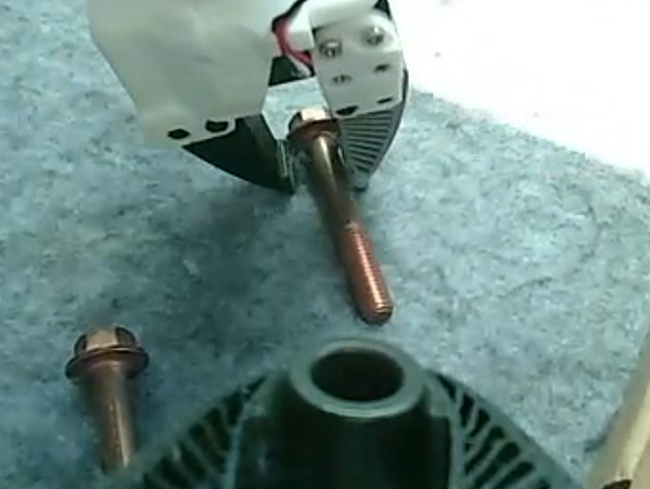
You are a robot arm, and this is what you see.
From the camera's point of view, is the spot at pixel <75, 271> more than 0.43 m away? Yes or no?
No.
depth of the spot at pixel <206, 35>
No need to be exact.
About 19 cm.
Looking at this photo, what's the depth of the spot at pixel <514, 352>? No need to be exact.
About 24 cm.
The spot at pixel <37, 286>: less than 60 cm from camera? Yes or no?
Yes.
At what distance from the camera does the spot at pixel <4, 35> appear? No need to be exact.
About 31 cm.
